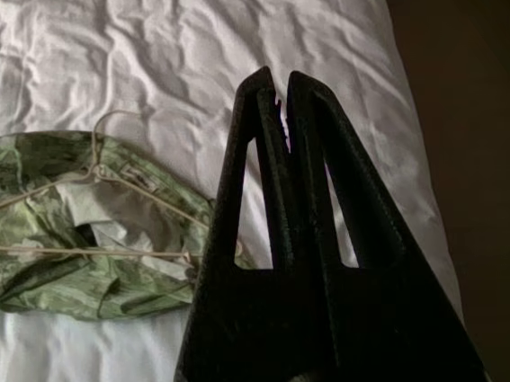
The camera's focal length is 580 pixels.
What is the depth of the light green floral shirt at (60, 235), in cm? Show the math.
Physical size ≈ 24.9 cm
Edge pixels: (52, 313), (72, 131)
Size in the image = sqrt((72 - 52)^2 + (313 - 131)^2) = 183 px
Depth = focal length * physical size / size in the image = 580 * 24.9 / 183 = 78.9 cm
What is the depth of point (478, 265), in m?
1.340
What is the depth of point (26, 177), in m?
0.774
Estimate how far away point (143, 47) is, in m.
0.943
